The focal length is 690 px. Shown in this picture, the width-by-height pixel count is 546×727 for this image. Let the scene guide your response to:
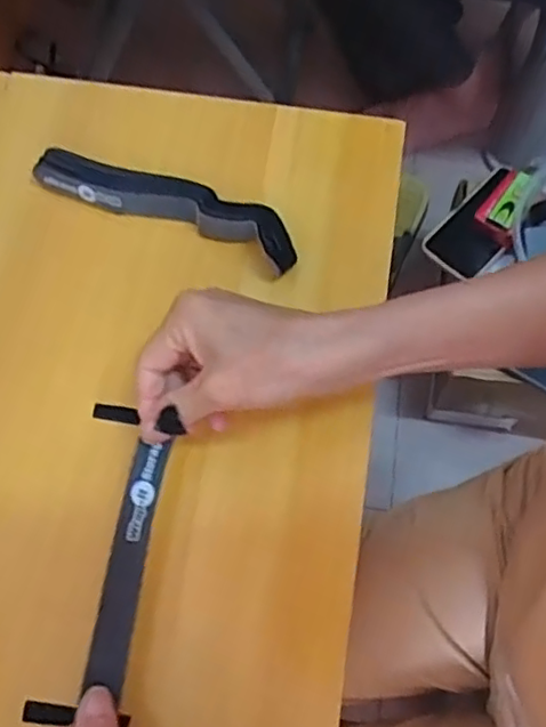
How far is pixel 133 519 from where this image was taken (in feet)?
1.202

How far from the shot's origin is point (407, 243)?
3.305 feet

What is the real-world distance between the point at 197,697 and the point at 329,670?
0.077 meters

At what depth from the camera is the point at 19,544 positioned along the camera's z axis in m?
0.430

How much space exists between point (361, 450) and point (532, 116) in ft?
2.945

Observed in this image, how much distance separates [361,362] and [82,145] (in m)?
0.299

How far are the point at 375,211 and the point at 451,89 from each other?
67.4 cm

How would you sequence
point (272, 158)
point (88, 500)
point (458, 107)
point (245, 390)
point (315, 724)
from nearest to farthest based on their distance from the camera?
1. point (245, 390)
2. point (315, 724)
3. point (88, 500)
4. point (272, 158)
5. point (458, 107)

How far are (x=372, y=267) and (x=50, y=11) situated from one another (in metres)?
1.161

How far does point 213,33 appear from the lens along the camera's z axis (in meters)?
0.984

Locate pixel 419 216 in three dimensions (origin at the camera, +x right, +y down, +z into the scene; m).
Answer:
(0.227, -0.228, 1.058)

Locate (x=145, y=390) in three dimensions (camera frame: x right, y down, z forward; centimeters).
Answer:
(-6.8, 1.4, 37.6)

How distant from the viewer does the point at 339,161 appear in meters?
0.505

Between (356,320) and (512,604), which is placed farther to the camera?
(512,604)

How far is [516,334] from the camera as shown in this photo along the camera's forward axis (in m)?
0.356

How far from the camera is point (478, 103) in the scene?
3.542ft

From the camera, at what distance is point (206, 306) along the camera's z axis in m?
0.348

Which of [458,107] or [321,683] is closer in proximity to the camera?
[321,683]

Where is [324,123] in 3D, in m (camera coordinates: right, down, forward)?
(0.039, -0.176, 0.507)

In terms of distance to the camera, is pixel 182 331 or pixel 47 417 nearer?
pixel 182 331

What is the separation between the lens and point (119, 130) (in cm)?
51.1

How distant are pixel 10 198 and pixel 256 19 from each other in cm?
80.9

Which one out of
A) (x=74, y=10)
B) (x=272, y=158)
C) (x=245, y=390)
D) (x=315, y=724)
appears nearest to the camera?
(x=245, y=390)
